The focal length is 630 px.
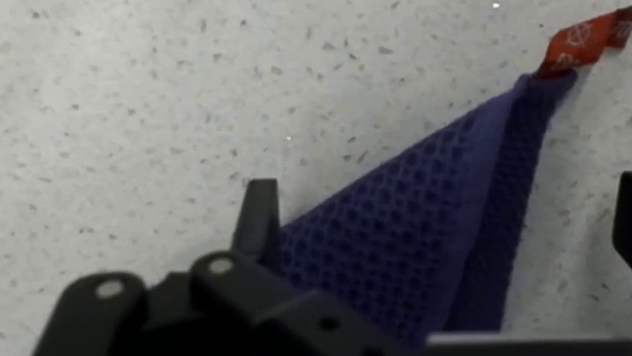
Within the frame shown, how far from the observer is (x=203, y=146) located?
18.8 centimetres

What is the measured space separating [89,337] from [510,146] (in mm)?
114

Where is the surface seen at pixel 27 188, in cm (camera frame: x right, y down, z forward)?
(-8.9, 0.3, 19.7)

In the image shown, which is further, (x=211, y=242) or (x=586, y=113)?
(x=211, y=242)

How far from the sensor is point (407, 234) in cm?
16.5

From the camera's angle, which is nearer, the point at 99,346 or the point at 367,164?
the point at 99,346

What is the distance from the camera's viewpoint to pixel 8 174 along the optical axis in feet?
0.64

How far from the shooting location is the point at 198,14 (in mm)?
173

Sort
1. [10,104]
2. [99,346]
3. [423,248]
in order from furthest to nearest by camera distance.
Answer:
[10,104] → [423,248] → [99,346]

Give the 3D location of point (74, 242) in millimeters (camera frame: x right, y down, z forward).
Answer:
(-76, 20, 203)

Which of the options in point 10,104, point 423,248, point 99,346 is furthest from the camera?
point 10,104

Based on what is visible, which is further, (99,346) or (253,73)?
(253,73)

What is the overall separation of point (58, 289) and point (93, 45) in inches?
3.26

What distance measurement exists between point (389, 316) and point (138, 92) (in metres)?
0.10

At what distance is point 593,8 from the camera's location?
16.6cm

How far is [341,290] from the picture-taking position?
0.17 metres

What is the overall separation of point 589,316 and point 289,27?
131 millimetres

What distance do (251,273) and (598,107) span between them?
119 millimetres

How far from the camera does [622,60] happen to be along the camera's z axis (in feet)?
0.56

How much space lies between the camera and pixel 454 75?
17.5cm

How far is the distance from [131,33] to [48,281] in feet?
0.29

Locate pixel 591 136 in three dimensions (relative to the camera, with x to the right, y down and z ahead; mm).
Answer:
(80, -12, 180)

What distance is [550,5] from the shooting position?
6.55 inches
